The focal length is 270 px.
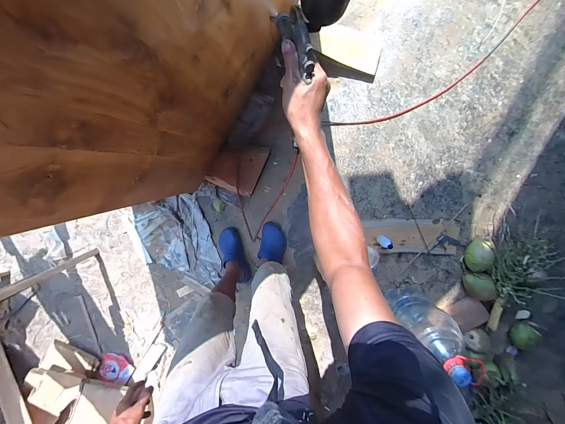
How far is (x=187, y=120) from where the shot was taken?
77.2cm

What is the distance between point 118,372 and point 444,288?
170.2 centimetres

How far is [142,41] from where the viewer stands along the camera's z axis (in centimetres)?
46.4

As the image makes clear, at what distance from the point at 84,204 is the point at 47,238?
3.414ft

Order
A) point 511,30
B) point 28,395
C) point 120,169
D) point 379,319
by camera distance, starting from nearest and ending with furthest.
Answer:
point 379,319
point 120,169
point 511,30
point 28,395

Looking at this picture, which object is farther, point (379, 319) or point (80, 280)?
point (80, 280)

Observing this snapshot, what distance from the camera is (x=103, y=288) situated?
1384mm

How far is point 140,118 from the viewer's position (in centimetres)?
57.2

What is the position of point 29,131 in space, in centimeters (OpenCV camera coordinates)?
(-34.8, -11.0, 37.0)

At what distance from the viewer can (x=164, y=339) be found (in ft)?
4.61

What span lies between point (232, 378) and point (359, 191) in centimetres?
89.7

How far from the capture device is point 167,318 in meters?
1.40

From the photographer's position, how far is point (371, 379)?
0.876 feet

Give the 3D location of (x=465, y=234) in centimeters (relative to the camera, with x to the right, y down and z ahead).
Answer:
(84.6, 10.3, 123.9)

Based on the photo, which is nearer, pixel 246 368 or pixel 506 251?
pixel 246 368

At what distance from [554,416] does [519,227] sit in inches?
39.77

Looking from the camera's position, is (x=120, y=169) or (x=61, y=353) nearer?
(x=120, y=169)

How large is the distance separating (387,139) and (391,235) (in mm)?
433

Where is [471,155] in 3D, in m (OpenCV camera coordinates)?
(0.833, -0.247, 1.184)

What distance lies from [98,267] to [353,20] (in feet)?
5.46

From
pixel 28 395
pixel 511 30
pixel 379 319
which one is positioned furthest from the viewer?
pixel 28 395

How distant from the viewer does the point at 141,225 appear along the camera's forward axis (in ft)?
4.28

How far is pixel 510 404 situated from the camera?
115.5cm
